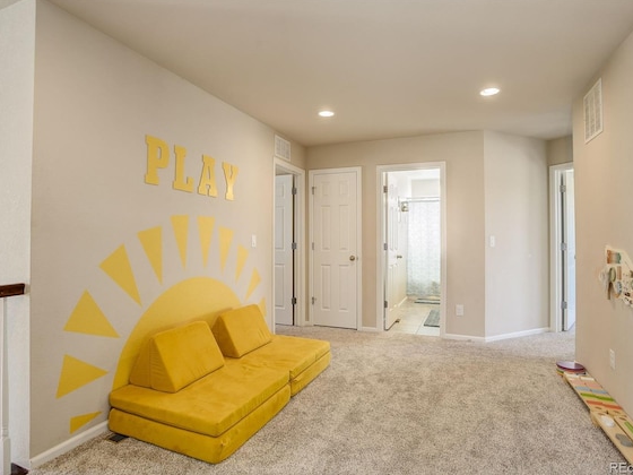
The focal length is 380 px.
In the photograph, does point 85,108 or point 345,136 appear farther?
point 345,136

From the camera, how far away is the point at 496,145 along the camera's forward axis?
4273 millimetres

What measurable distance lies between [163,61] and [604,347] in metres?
3.71

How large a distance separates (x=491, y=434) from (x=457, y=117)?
2.85m

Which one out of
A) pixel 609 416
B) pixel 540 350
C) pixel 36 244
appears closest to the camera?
pixel 36 244

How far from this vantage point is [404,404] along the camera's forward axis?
2.61m

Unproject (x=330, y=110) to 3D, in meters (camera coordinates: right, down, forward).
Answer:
(0.14, -1.21, 3.59)

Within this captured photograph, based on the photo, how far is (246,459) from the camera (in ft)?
6.47

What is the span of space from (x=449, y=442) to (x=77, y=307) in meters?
2.21

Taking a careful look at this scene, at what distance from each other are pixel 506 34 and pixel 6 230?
3.01m

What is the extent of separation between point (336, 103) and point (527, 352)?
3.06 metres

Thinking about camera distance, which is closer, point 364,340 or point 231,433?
point 231,433

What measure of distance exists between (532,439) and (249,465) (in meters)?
1.59

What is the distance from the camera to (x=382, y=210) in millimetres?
4657

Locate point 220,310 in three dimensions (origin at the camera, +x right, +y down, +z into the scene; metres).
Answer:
(-0.82, 0.63, 3.27)

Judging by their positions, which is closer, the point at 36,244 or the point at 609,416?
the point at 36,244

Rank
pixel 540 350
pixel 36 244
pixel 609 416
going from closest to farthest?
pixel 36 244 < pixel 609 416 < pixel 540 350

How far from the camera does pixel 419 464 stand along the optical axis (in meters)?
1.92

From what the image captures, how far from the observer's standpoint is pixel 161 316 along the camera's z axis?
8.77 ft

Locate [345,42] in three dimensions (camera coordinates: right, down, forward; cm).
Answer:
(18, -122, 236)

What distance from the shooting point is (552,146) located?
15.1 ft

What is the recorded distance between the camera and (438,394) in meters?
2.78

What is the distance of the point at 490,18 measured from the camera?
209cm
